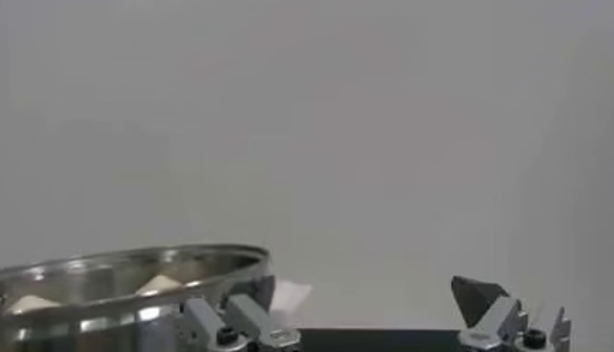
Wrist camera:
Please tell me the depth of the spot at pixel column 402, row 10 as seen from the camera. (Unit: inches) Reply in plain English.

Estimated at 25.8 inches.

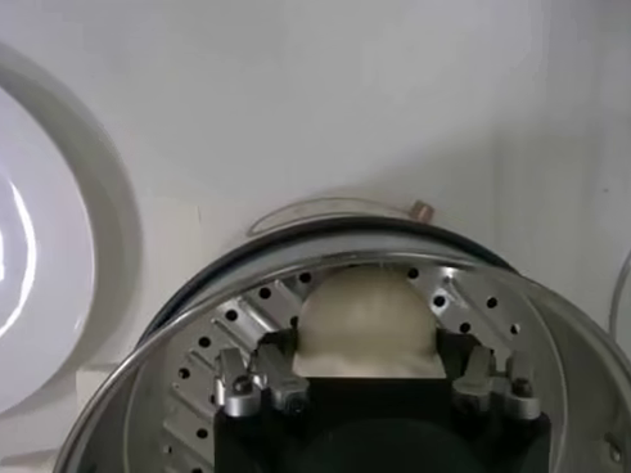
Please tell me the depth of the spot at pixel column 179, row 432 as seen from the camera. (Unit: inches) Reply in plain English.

Estimated at 10.3 inches.

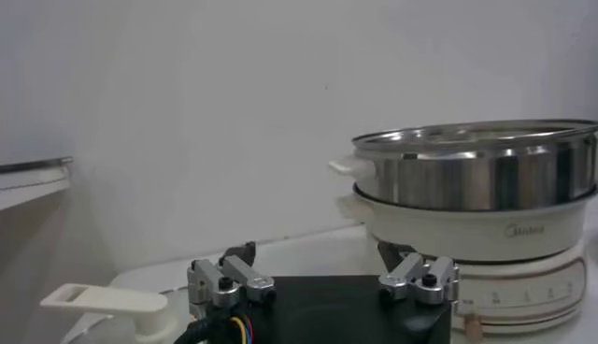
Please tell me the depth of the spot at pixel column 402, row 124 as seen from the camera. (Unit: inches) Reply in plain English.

Estimated at 28.2 inches.

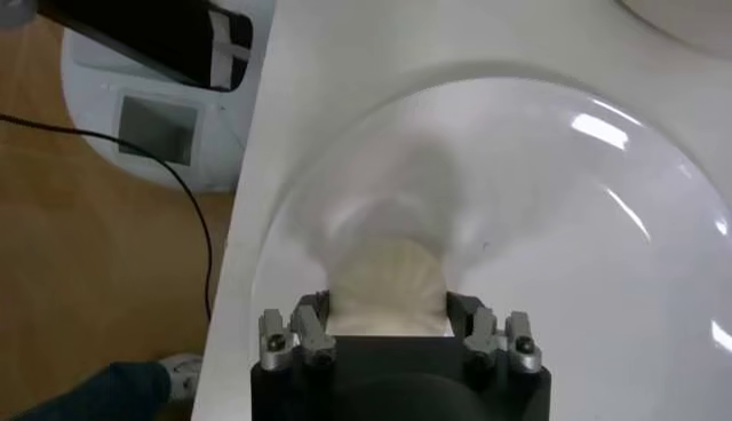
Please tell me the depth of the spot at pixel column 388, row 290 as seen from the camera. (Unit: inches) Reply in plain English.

Estimated at 9.2 inches.

